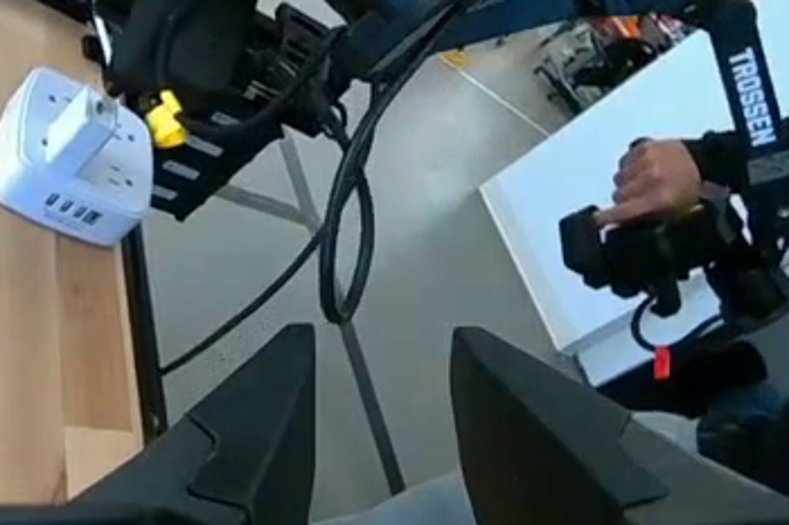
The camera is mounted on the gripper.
[INFO] L/R of the white charger hub w.r.t. gripper: left
[INFO] fingertip plane to the white charger hub: 35 cm
